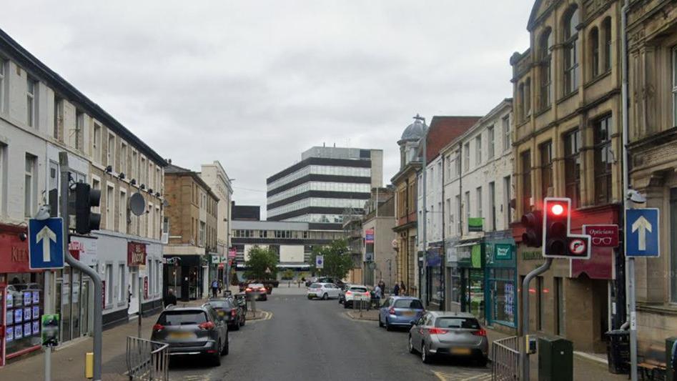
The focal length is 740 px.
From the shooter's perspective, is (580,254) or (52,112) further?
(52,112)

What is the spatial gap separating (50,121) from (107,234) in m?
7.89

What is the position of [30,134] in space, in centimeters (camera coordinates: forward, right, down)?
(2105, -879, -159)

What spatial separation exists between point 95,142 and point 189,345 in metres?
13.2

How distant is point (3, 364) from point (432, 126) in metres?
38.2

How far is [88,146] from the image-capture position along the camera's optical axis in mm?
26969

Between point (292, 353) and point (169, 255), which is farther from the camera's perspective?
point (169, 255)

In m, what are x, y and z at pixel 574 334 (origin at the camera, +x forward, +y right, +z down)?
(21.69, 6.93, 4.22)

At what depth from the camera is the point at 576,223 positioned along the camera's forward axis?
21.5m

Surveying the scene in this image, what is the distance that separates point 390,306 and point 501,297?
4536 mm

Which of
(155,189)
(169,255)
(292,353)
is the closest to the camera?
(292,353)

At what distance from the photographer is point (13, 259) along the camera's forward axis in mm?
19047

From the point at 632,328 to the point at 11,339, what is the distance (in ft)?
50.3

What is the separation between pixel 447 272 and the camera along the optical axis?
39.9 meters

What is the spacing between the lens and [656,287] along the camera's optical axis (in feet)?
55.4

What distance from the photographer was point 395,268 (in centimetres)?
7081

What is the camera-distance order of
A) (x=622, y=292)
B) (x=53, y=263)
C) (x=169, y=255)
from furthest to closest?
(x=169, y=255) > (x=622, y=292) > (x=53, y=263)

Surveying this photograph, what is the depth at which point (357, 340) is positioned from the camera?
2586 cm

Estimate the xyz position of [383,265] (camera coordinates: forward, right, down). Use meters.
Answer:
(76.00, 4.64, 7.73)

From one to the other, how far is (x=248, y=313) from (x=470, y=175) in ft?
49.9

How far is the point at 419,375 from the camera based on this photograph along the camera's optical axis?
56.1ft

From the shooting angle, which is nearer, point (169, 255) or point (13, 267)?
point (13, 267)

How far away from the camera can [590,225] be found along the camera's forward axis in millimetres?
18438
